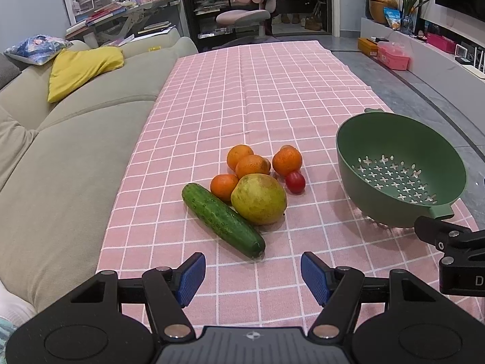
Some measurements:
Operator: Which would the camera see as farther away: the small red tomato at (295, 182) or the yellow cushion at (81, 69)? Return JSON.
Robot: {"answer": "yellow cushion"}
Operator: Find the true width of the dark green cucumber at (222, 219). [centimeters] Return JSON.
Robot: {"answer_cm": 3.5}
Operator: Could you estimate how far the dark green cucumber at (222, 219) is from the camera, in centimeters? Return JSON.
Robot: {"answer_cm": 29.8}
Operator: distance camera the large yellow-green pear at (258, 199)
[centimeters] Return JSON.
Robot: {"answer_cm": 28.7}
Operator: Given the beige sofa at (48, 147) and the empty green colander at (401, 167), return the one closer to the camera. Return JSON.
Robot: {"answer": "empty green colander"}
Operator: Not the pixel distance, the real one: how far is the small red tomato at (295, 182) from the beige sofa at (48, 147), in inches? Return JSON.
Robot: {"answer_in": 28.2}
